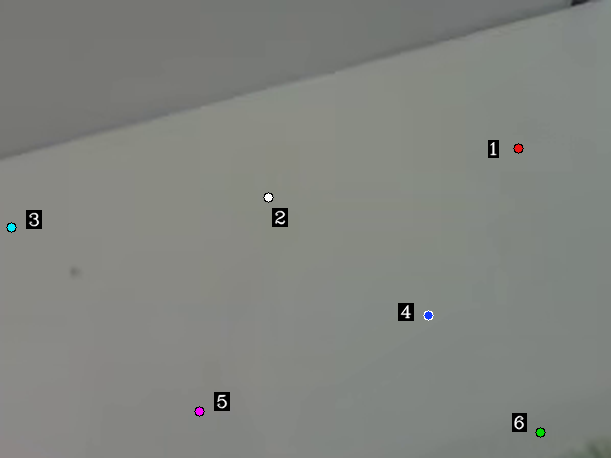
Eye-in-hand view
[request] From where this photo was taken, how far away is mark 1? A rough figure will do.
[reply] Roughly 25 cm from the viewpoint.
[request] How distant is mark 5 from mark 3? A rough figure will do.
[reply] 6 cm or so.
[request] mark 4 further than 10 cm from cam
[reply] yes
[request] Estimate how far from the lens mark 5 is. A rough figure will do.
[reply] Approximately 21 cm.
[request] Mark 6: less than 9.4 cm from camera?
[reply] no
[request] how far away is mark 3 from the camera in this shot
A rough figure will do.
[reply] Looks like 24 cm.
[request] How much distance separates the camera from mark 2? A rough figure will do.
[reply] That's 24 cm.
